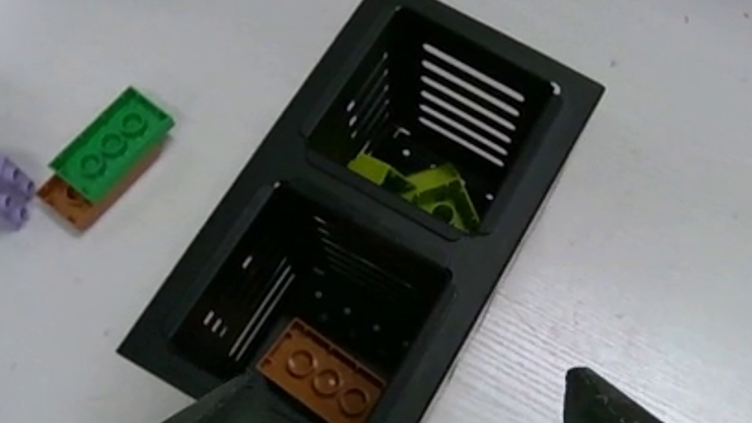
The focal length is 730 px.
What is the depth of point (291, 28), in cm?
44.6
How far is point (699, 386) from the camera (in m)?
0.40
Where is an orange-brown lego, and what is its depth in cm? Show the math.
Pixel: (303, 362)
Opposite edges: (305, 404), (344, 353)
Span in the image = sqrt((344 - 305)**2 + (404 - 353)**2) = 64 px
True span ~ 3.1 cm
Depth = focal length * true span / span in the image = 730 * 3.1 / 64 = 35.4 cm
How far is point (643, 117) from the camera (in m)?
0.44
